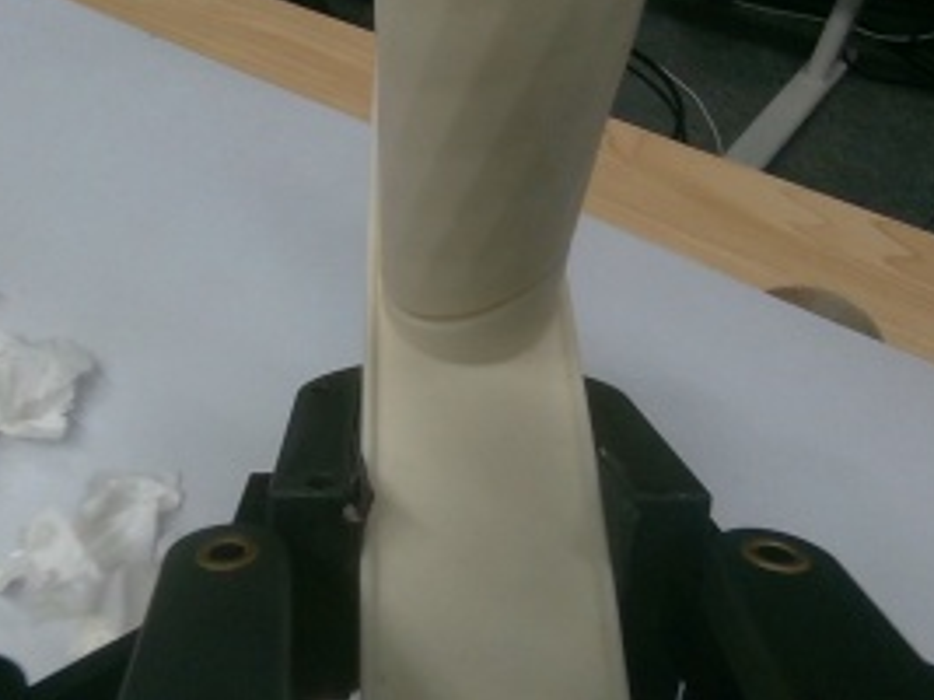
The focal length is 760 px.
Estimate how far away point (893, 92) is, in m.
1.444
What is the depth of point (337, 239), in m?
0.300
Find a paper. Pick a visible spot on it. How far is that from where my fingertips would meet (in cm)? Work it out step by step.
Where the fingertips would meet: pixel (439, 453), depth ≈ 11.2 cm
Paper: pixel (78, 572), depth ≈ 18.7 cm
Ahead = object depth - fingertip depth = 18.7 - 11.2 = 7.5 cm
Right of the fingertips ≈ -8.3 cm
Down from the fingertips ≈ 3.5 cm
Distance = sqrt(ahead^2 + right^2 + down^2) = sqrt(7.5^2 + (-8.3)^2 + 3.5^2) = 11.7 cm
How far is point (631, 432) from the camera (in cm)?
9.1
